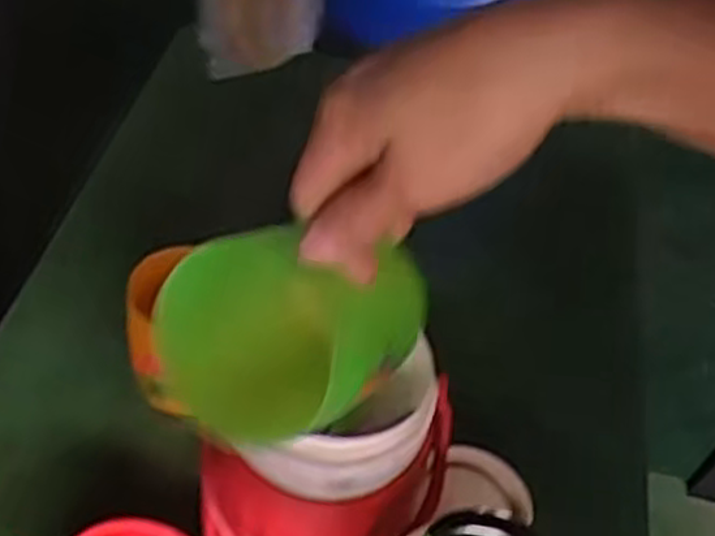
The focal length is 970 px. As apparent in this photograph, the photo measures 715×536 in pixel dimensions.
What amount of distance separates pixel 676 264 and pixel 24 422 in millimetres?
1364

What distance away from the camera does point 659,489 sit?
100.2cm

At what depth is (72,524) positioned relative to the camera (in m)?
0.627

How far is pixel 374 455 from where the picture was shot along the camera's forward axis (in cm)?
48.8

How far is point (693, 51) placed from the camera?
291 millimetres

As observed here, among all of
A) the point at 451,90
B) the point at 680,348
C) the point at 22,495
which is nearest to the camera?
the point at 451,90

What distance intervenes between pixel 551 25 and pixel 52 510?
47.8 cm

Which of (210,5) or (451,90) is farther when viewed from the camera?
(210,5)

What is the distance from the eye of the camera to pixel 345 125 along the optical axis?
0.313 m

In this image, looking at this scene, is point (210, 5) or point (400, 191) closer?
point (400, 191)

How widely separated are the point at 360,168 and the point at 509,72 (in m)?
0.062

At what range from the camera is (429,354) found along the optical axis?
1.699ft

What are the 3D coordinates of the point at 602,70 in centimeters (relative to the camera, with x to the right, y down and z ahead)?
(7.1, -5.7, 28.9)

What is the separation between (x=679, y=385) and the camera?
1756mm

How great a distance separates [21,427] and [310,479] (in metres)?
0.247

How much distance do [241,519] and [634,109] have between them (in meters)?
0.322

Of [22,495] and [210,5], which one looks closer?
[22,495]

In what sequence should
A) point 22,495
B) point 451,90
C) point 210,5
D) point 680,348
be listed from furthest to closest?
point 680,348, point 210,5, point 22,495, point 451,90

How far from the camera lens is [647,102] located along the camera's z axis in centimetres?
29.9

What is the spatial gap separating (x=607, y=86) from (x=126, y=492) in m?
0.484

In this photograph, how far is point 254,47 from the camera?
2.982 ft

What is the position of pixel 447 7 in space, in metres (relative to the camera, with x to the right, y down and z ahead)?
(0.094, -0.275, 1.035)

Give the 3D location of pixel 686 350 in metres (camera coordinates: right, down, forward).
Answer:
(0.587, 0.148, 1.786)
